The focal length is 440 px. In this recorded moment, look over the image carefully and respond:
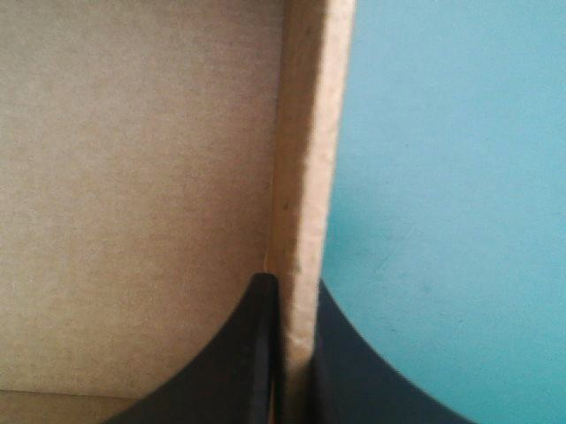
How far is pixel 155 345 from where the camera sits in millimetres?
183

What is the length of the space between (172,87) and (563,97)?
0.157 meters

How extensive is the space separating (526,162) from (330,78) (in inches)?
5.72

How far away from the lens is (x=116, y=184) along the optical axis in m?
0.169

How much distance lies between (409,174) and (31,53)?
0.498 feet

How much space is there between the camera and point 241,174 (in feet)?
0.562

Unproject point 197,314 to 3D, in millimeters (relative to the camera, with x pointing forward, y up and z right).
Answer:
(181, -51, -35)

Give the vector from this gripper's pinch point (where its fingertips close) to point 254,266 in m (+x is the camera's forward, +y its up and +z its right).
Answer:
(0.055, 0.002, -0.013)

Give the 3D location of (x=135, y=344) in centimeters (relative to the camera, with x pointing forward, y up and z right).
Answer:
(18.1, -6.3, -6.0)

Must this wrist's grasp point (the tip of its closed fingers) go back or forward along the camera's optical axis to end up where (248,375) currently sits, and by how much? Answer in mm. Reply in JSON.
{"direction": "back", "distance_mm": 50}

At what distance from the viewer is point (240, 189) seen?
0.566 ft

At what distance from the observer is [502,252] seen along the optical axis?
0.188 m

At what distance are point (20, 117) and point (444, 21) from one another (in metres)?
0.167

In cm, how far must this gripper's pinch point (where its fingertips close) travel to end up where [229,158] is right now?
6.9

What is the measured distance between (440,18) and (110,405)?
20.4 cm

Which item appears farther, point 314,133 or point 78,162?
point 78,162

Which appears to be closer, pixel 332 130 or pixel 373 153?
pixel 332 130

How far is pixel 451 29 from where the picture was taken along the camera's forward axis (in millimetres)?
176

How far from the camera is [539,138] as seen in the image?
0.182 metres

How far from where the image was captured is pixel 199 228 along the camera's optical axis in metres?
0.174

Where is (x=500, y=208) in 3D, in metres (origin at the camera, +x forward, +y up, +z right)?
(0.185, -0.007, 0.092)

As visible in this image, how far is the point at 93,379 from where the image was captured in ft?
0.599

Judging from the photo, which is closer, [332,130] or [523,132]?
[332,130]

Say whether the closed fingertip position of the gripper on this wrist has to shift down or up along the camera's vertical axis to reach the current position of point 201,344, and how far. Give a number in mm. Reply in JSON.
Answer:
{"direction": "down", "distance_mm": 32}
